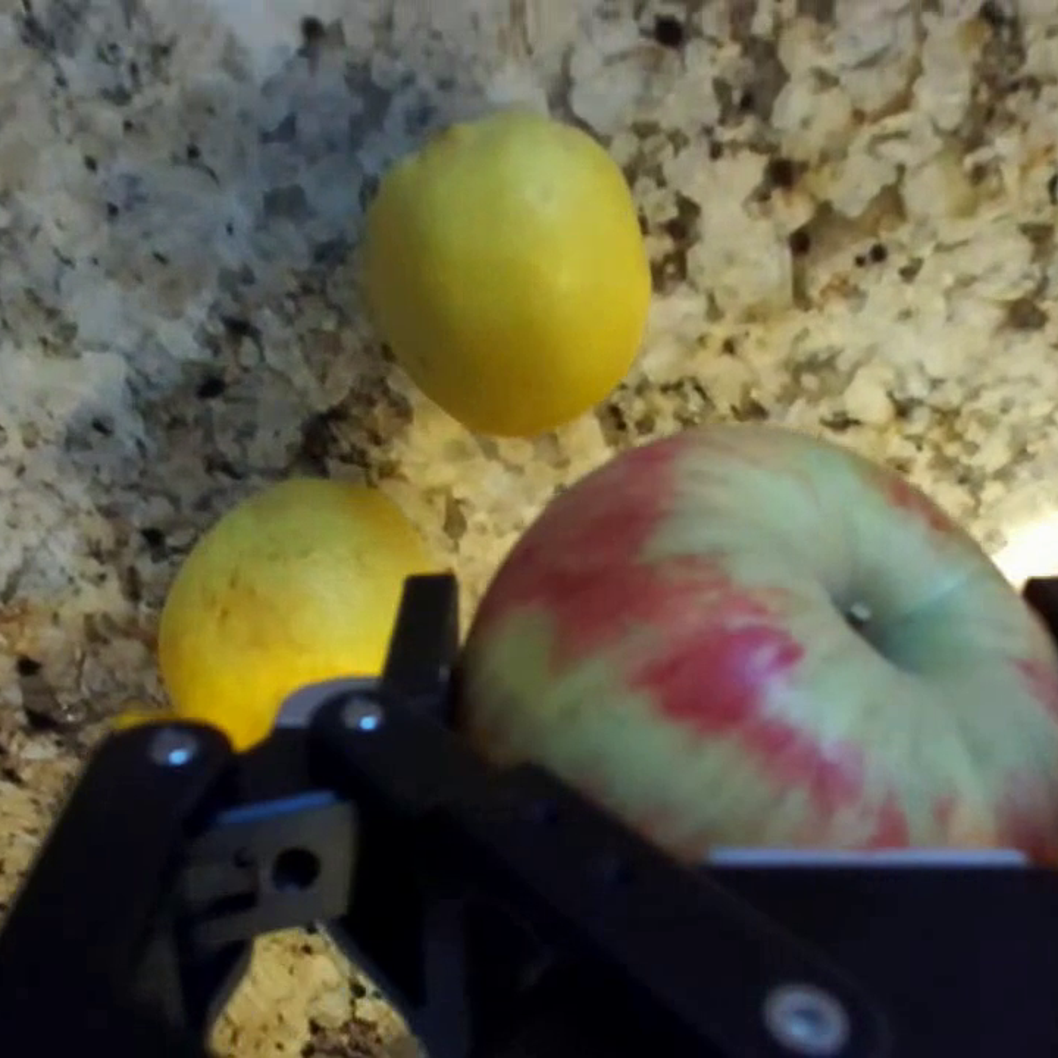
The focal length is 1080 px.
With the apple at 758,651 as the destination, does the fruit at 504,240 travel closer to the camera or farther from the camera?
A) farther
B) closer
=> B
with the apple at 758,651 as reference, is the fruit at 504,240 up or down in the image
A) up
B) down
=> A
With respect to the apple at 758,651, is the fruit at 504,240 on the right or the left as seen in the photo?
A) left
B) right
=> A
